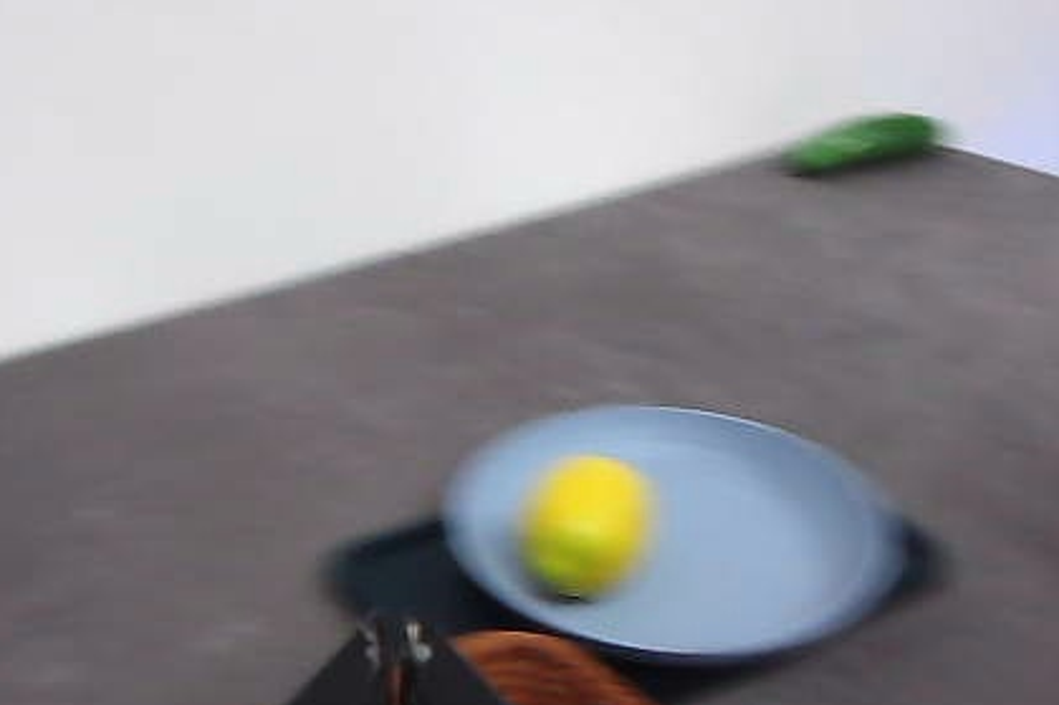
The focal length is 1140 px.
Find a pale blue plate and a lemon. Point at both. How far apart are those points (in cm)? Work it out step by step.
Pale blue plate: at (777, 539), depth ~ 58.0 cm
Lemon: at (592, 506), depth ~ 52.9 cm
Difference across the image ~ 10.4 cm
Depth difference = 58.0 - 52.9 = 5.1 cm
Distance = sqrt(difference across the image**2 + depth difference**2) = sqrt(10.4**2 + 5.1**2) = 11.6 cm
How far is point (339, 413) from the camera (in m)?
0.727
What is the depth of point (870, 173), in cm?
107.4
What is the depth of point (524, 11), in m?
0.898
